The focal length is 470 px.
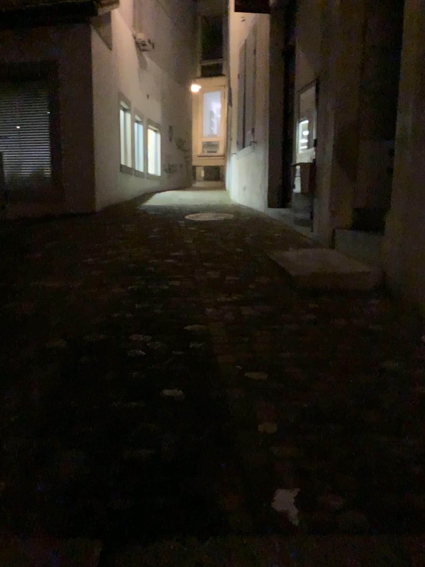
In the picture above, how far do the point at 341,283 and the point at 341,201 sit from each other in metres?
1.49

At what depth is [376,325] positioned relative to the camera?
274 cm

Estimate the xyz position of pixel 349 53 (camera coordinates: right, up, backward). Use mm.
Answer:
(1238, 2008, -4238)

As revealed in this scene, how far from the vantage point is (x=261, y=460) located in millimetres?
1661

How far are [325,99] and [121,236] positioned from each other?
7.94 ft

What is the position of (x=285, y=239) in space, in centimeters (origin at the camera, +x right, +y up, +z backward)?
(77, 40, -495)

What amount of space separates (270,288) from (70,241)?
2.28 metres

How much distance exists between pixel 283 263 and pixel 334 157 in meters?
1.32

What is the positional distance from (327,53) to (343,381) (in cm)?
339

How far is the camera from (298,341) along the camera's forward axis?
2.58m

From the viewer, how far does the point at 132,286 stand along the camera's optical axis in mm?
3361

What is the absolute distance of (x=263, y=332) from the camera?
2668 millimetres

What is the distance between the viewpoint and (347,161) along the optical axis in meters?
4.39

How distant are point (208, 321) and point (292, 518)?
1475 mm

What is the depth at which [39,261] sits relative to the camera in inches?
155

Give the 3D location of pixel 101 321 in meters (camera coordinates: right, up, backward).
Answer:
(-0.64, -0.25, -2.74)

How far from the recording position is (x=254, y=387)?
2143mm

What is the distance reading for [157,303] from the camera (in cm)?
305
